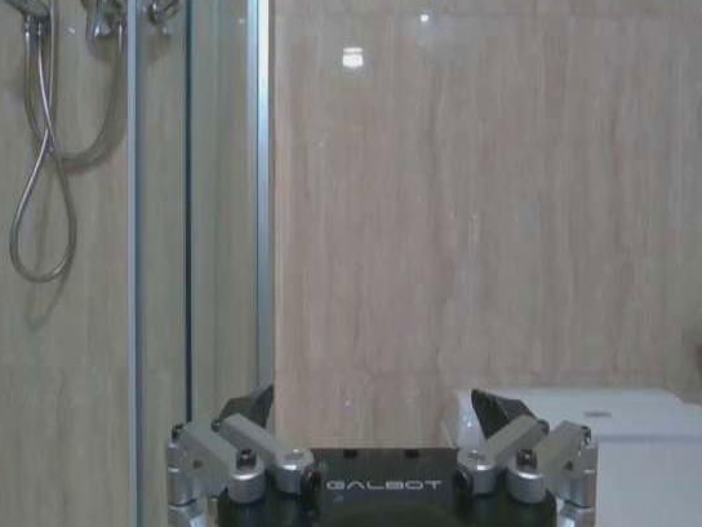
Is point <680, 485> nearer than 400 millimetres to the camera or not? no
Point <279, 158> or point <618, 430>: which one is farther away from the camera? point <279, 158>
How much distance separates the camera from point <41, 17> (mm)? Number only. 865
what depth is point <462, 75> at
Answer in mm. Number only. 913
How far does the camera sit from point <630, 141> (mm)? Number only. 918
How far away from the viewer does point <266, 189> sit (mm)? Number only. 853
Give the 3D distance separating point <680, 485> and point <266, 189>. Answer in mm. Number only. 759
Could you work out the distance between point <630, 141> and point <618, 430> (mm)? Number only. 550
